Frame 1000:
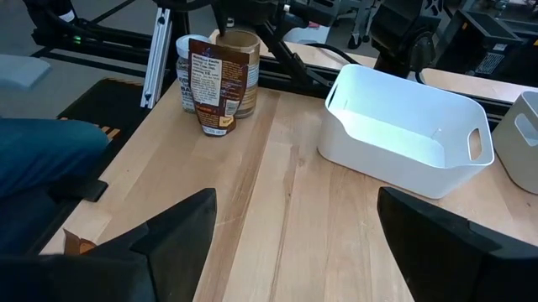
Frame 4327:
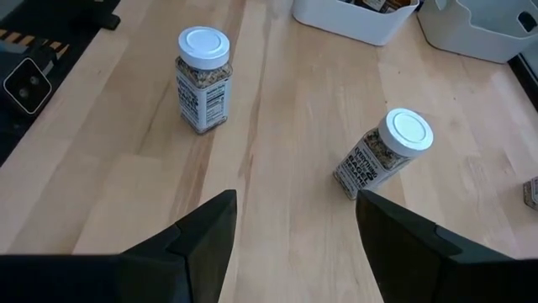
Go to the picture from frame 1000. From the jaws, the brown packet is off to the left as seen in the photo.
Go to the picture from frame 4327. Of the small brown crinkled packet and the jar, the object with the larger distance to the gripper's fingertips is the small brown crinkled packet.
